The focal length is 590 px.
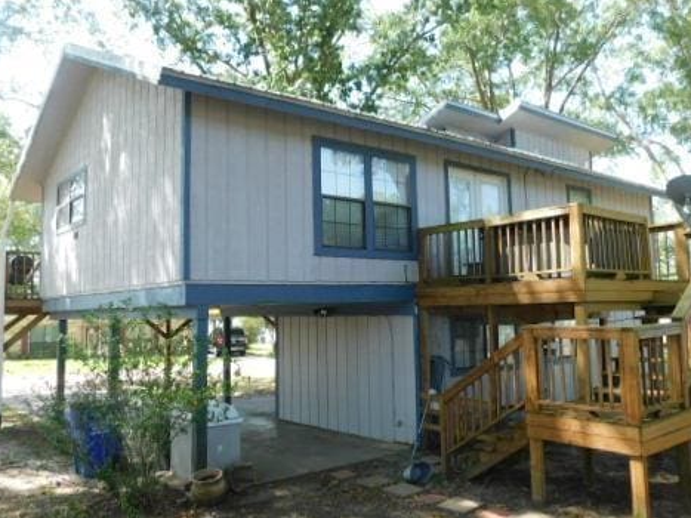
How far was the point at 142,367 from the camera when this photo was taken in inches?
256

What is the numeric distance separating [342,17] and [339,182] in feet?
48.1

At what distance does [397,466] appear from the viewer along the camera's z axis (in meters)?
8.14

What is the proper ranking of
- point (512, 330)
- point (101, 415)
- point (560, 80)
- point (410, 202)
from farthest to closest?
point (560, 80) → point (512, 330) → point (410, 202) → point (101, 415)

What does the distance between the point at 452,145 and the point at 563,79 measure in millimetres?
19574

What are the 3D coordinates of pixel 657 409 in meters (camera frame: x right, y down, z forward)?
(3.14, 1.51, 5.94)

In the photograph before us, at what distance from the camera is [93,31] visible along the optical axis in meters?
21.1

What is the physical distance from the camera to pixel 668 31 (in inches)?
919

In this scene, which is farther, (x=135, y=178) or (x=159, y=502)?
(x=135, y=178)

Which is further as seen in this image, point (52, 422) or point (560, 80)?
point (560, 80)

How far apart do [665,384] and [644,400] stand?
37cm

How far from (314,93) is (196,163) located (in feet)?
50.5

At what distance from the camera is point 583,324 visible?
23.9ft

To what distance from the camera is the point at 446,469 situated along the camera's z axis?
7648 mm

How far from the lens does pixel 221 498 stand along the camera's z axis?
6.60 meters

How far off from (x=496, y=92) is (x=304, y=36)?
33.2 ft

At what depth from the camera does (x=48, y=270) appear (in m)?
12.4

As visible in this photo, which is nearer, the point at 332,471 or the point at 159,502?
the point at 159,502

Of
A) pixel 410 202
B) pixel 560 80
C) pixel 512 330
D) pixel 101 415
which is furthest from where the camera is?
pixel 560 80

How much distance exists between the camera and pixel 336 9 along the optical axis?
21.1 m

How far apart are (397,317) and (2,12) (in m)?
16.8

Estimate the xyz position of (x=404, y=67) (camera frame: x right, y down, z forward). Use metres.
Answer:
(2.33, -7.55, 23.16)

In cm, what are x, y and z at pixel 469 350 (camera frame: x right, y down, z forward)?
(230, 169, 1091)
